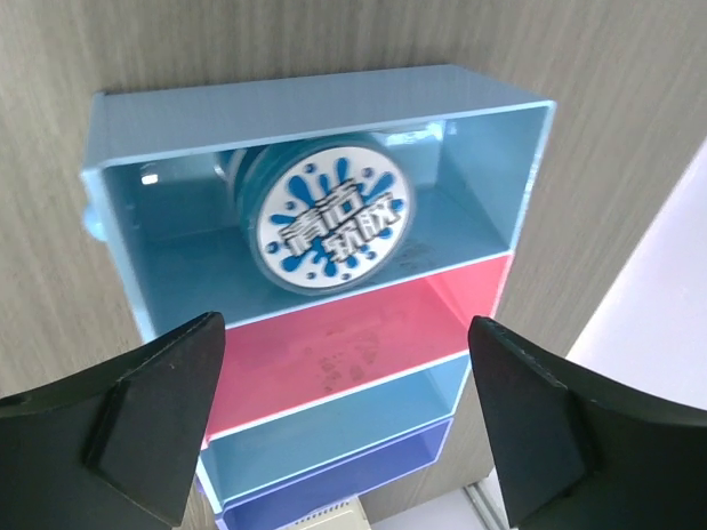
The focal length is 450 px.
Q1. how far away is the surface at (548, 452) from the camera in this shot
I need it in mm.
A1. Close to 88 millimetres.

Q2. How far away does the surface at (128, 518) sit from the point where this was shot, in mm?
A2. It's 88 millimetres away.

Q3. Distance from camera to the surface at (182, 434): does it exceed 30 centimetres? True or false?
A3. false

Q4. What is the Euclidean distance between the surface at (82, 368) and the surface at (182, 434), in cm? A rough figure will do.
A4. That's roughly 18 centimetres.

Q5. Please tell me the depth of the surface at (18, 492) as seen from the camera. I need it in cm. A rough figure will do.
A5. About 6 centimetres from the camera.

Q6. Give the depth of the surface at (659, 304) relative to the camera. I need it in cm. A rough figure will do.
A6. Estimated at 43 centimetres.

